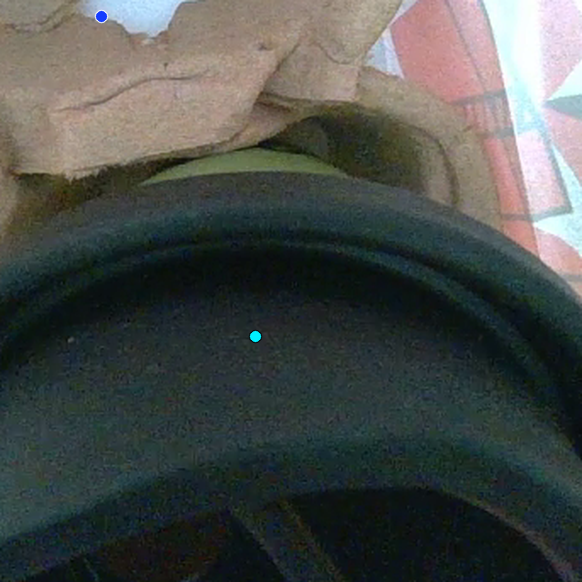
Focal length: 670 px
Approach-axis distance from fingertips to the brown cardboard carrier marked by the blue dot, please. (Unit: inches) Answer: 2.5
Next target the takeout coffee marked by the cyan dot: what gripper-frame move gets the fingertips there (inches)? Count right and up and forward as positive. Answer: [0.0, 1.5, -0.7]
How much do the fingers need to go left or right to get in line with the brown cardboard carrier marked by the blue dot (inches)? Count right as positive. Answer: -1.1
